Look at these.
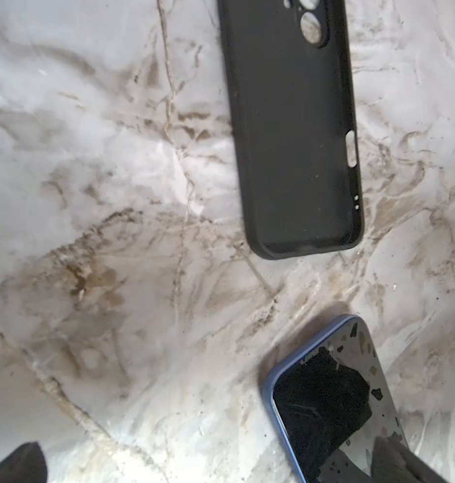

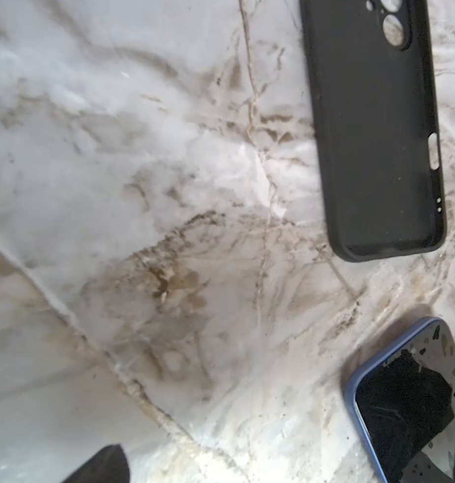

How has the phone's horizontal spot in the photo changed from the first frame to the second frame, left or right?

right

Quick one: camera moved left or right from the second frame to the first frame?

right

